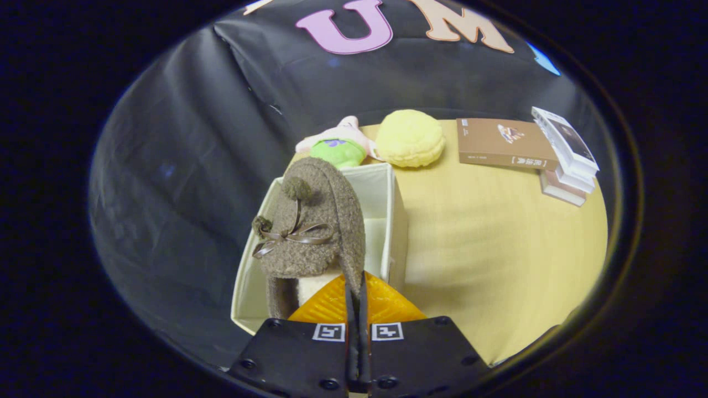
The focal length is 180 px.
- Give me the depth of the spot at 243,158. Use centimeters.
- Relative to the camera, the spot at 243,158 sits at a depth of 64.0 centimeters.
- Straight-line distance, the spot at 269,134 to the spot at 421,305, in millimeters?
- The Euclidean distance from the spot at 269,134 to the spot at 421,305 measures 873 millimeters.
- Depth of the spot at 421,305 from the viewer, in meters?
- Looking through the camera, the spot at 421,305 is about 0.254 meters away.
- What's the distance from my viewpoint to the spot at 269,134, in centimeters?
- Along the camera's viewing axis, the spot at 269,134 is 68.6 centimeters out.
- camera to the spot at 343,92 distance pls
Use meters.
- The spot at 343,92 is at a depth of 0.569 meters.
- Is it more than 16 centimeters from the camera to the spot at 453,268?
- yes
